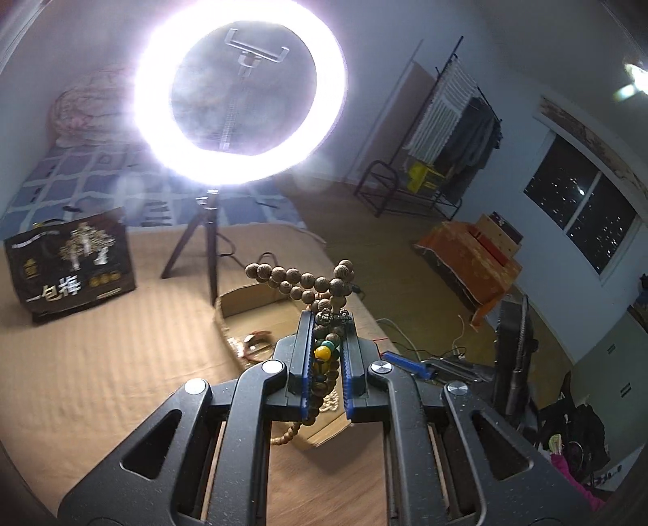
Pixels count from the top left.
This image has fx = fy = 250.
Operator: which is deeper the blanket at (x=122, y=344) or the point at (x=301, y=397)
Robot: the blanket at (x=122, y=344)
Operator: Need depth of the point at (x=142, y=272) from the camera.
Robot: 0.38 meters
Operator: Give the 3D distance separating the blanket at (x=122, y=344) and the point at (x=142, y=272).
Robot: 0.16 meters
